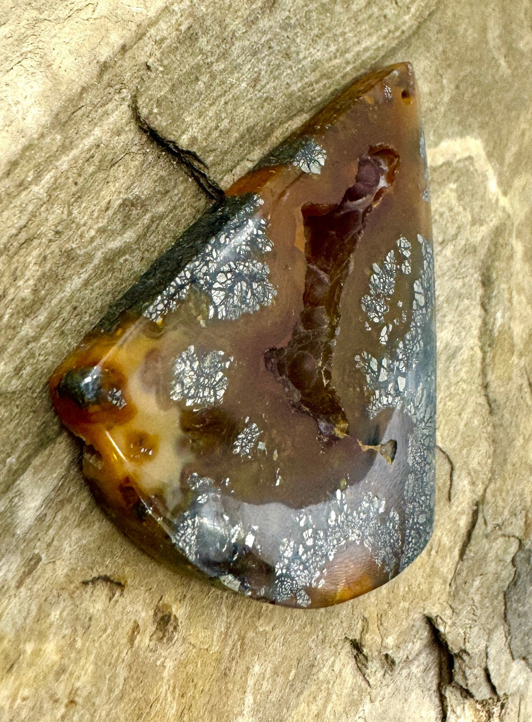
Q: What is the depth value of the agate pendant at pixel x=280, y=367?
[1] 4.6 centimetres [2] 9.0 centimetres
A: 2
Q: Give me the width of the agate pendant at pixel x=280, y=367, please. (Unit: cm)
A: 2.9 centimetres
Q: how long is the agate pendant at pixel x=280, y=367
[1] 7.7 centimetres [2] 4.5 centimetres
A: 2
